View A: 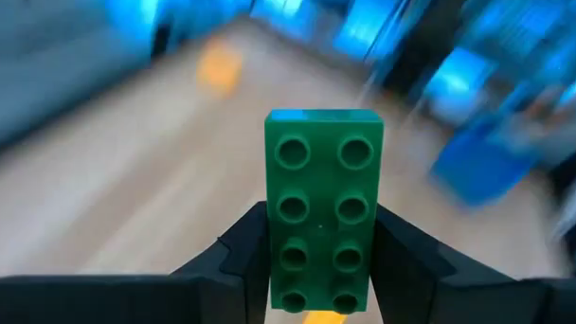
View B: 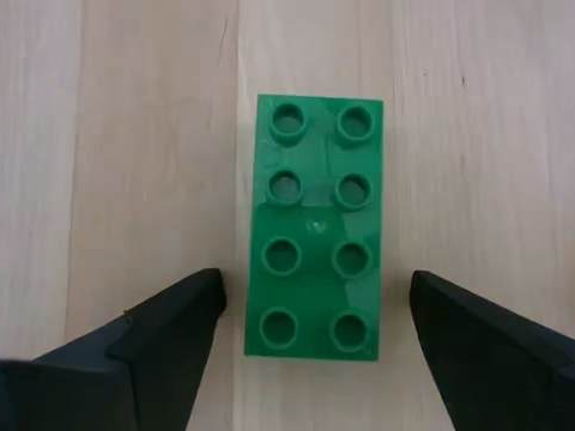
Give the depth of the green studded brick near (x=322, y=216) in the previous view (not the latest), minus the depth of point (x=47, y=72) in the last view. -0.028 m
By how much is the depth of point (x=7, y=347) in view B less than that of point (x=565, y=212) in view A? 0.426 m
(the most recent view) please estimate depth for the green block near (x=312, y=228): 0.093 m
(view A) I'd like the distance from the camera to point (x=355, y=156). 0.084 m
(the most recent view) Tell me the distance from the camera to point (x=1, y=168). 0.113 m
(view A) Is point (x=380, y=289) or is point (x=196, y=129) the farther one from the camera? Point (x=196, y=129)
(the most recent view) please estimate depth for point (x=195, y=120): 0.119 m
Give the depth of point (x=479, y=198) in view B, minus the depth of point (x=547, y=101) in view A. -0.425 m
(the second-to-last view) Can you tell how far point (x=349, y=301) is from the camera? 0.097 m
